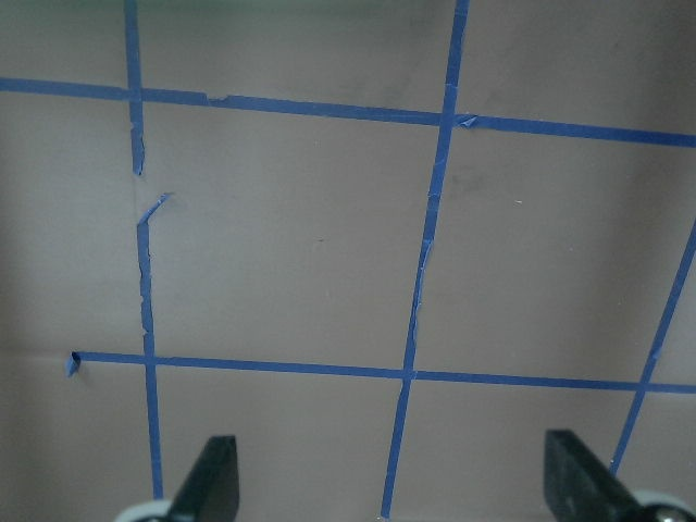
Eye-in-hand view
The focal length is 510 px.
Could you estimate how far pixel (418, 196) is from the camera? About 16.6 inches
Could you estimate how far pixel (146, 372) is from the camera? About 18.6 inches
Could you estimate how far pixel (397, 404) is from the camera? About 19.5 inches
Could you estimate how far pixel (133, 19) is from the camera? About 14.4 inches
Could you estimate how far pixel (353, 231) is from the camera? About 16.9 inches
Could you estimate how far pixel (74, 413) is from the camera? About 19.1 inches
